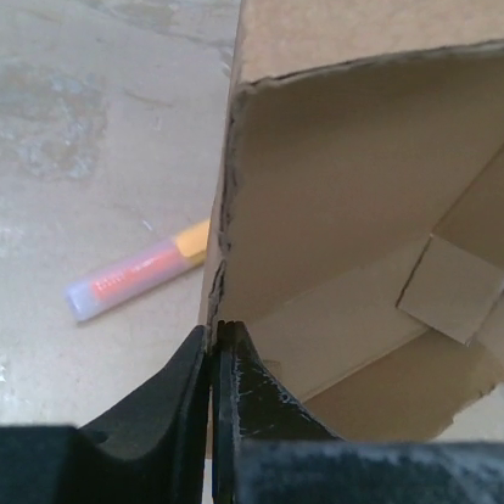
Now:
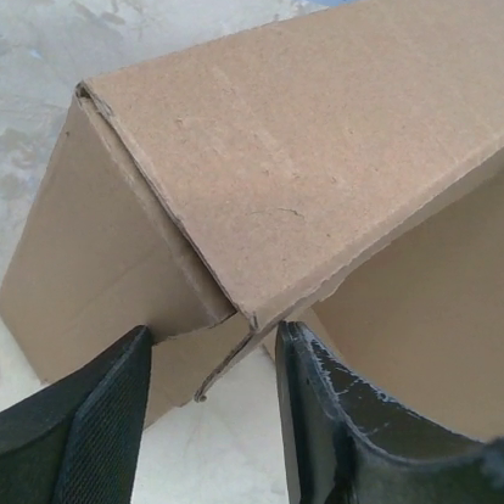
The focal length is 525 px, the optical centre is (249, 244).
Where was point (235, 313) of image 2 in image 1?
moved
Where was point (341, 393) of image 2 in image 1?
on the gripper
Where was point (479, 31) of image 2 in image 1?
out of view
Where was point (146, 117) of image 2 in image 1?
out of view
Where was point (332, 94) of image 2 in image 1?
out of view
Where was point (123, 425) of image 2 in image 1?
on the gripper
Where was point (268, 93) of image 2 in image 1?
out of view
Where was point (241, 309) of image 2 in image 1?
moved
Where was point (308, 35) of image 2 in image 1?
out of view
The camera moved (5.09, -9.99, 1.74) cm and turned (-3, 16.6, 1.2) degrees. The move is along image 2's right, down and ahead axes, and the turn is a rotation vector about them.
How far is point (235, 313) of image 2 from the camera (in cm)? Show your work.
In image 1: it moved, so can't triangulate
Depth by eye ~ 12.5 cm
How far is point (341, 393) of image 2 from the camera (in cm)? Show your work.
In image 1: it moves with the camera, so can't triangulate
Depth by eye ~ 9.4 cm
